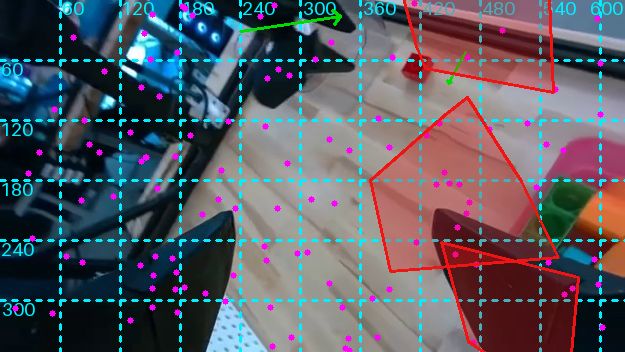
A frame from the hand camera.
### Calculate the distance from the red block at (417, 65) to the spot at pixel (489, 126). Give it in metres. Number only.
0.133

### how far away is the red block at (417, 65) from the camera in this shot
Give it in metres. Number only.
0.452

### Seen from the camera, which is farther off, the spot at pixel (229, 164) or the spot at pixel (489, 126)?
spot at pixel (229, 164)

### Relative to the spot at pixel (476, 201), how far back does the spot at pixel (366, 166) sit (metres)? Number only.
0.101

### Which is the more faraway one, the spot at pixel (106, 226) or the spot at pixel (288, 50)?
spot at pixel (106, 226)

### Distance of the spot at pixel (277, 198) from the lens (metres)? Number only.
0.574

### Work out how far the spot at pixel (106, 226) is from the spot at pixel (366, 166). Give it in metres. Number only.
0.531

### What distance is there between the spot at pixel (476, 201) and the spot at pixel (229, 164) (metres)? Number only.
0.479

